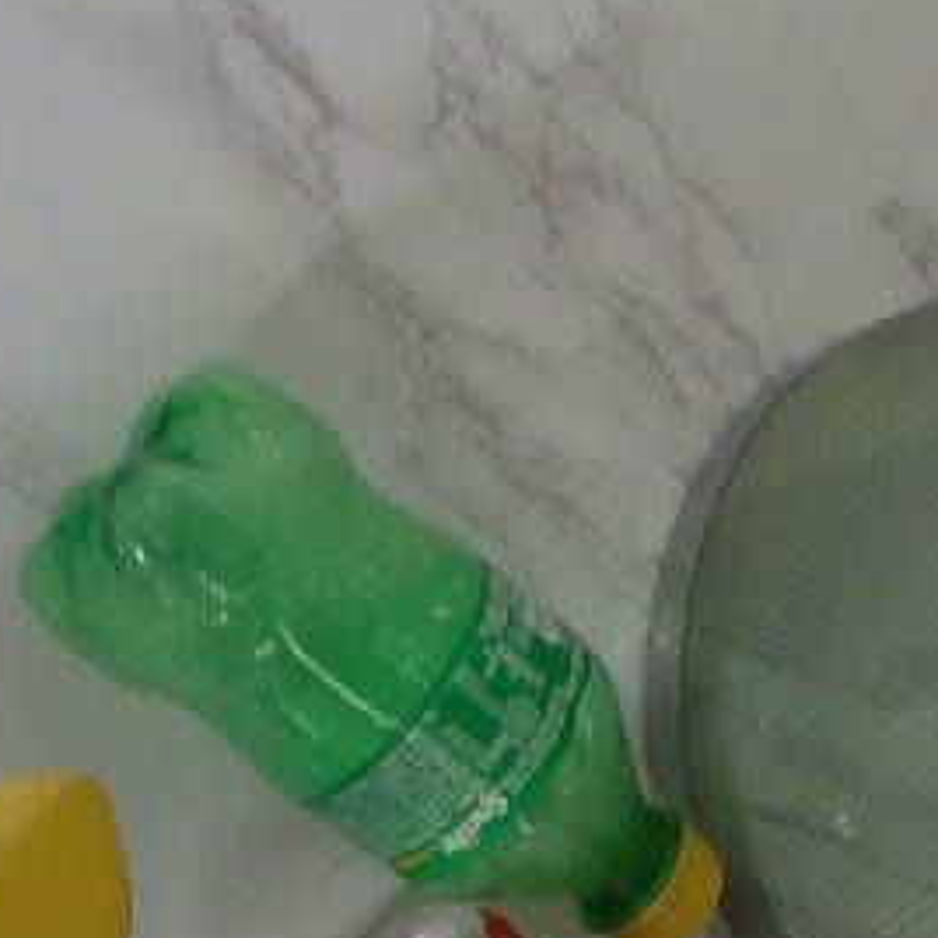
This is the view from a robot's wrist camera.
With the gripper opened to 4 cm, will the green bottle at (x=225, y=572) fit between the fingers? (yes/no)
Answer:
no
What's the distance from my viewpoint to the green bottle at (x=225, y=572)? Tell me briefly.
Answer:
Depth: 24.4 cm.
